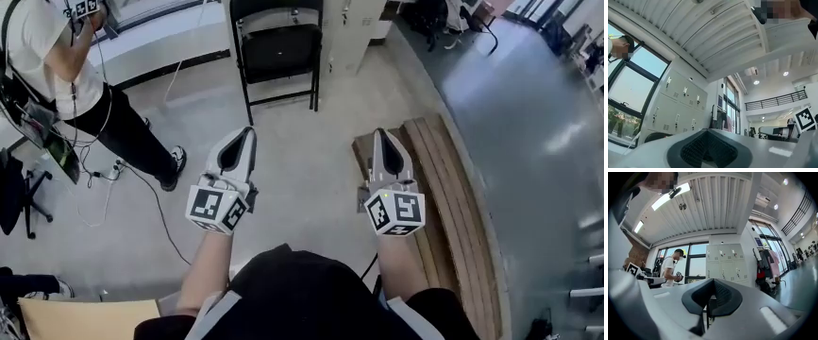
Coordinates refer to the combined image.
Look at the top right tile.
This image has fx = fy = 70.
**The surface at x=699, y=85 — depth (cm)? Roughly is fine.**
Depth: 206 centimetres.

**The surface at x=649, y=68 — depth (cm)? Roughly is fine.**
Depth: 126 centimetres.

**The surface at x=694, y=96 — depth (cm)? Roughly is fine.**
Depth: 116 centimetres.

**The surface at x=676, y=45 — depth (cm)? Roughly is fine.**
Depth: 162 centimetres.

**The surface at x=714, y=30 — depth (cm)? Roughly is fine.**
Depth: 141 centimetres.

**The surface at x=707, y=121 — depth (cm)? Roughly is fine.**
Depth: 184 centimetres.

